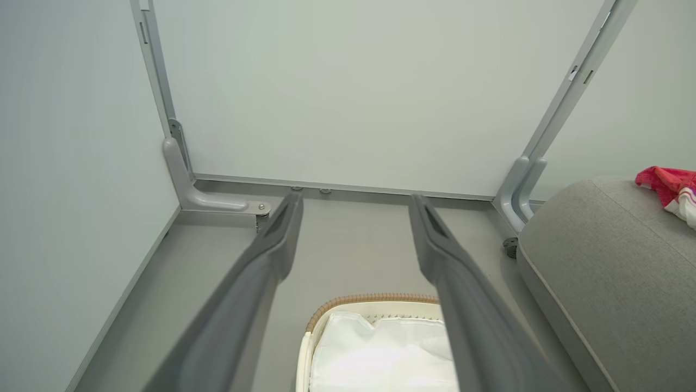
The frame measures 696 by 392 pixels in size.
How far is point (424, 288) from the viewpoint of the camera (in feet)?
2.080

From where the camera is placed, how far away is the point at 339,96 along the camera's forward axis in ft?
2.078

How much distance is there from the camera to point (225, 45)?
54.8 cm

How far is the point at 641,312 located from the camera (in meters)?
0.381

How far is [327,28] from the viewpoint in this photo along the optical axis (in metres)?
0.546

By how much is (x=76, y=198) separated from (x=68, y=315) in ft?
0.514

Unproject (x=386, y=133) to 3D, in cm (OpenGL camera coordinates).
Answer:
(10.1, 14.3, -70.2)

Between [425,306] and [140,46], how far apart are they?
658 millimetres

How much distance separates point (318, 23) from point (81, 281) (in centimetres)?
59.4

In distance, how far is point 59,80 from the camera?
29.3 centimetres

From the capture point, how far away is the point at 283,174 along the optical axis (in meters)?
0.751

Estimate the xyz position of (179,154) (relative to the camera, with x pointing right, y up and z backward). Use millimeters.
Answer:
(-361, 70, -557)

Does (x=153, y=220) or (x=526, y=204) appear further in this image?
(x=526, y=204)

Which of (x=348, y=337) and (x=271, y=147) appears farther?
(x=271, y=147)

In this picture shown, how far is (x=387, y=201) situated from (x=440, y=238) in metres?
0.810

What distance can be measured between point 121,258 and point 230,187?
373mm

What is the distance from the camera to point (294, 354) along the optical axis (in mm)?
487

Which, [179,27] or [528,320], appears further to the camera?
[528,320]

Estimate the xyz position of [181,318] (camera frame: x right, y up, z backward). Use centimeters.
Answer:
(-32.8, -25.8, -50.6)

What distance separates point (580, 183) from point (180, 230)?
3.081ft

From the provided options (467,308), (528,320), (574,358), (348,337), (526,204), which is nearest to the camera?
(467,308)

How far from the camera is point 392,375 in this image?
17.31 inches

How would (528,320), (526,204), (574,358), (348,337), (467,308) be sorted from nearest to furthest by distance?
1. (467,308)
2. (348,337)
3. (574,358)
4. (528,320)
5. (526,204)
